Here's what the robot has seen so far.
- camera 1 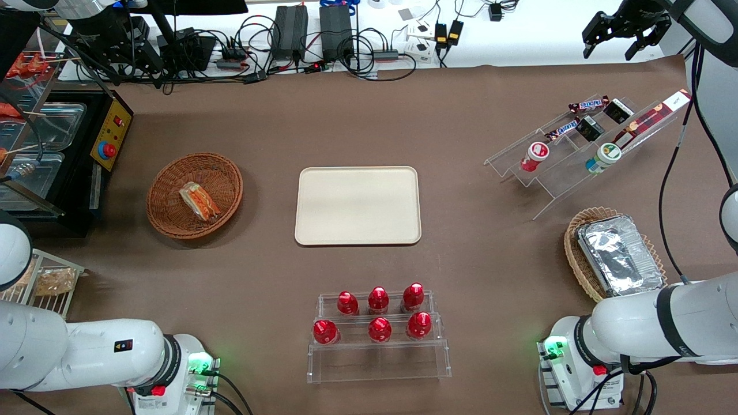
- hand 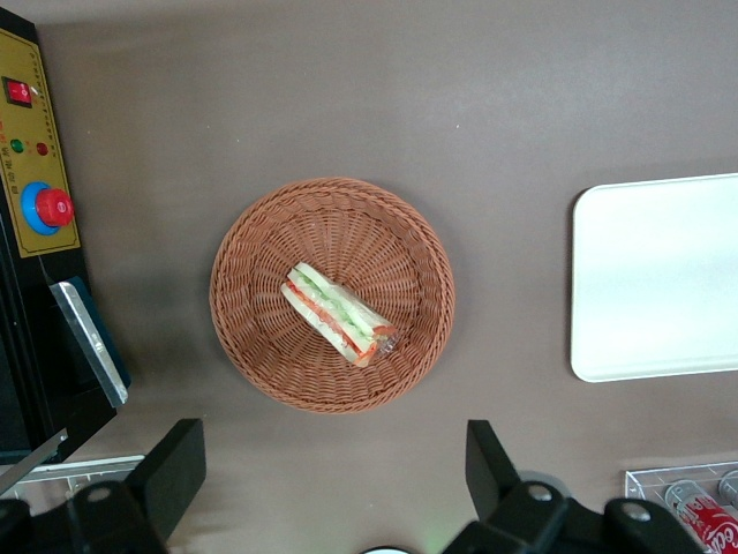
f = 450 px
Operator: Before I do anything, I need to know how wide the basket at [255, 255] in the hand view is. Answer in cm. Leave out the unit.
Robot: 29.5
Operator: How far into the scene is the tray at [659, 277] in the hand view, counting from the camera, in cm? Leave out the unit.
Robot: 58.0
